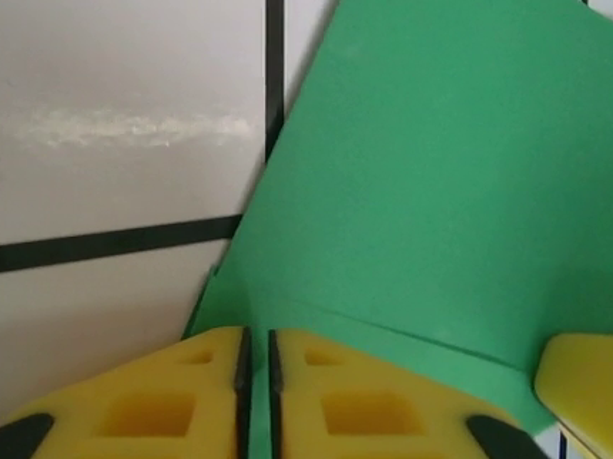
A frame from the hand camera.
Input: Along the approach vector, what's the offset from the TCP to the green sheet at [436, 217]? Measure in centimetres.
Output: 3.3 centimetres or so.
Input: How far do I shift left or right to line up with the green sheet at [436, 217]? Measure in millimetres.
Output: It comes to 38 millimetres right.
